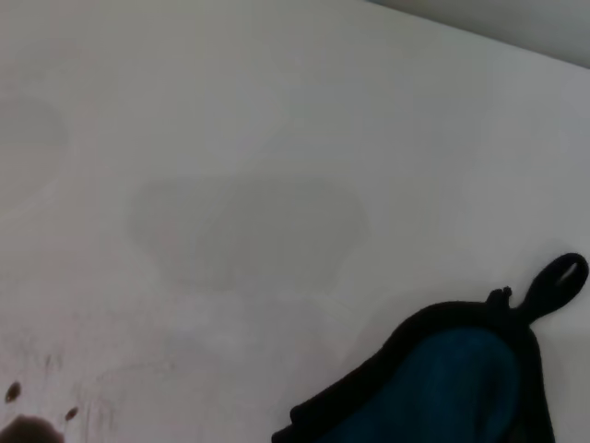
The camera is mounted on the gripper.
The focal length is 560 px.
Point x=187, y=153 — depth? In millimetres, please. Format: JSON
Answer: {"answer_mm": 293}
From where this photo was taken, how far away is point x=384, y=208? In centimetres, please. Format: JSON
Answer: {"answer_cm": 27}
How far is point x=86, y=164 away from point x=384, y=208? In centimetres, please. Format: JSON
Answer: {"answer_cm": 16}
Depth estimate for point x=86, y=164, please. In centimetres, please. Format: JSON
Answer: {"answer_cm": 29}
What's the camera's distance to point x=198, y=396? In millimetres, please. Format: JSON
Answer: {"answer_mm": 230}
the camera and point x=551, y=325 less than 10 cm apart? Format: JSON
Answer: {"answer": false}
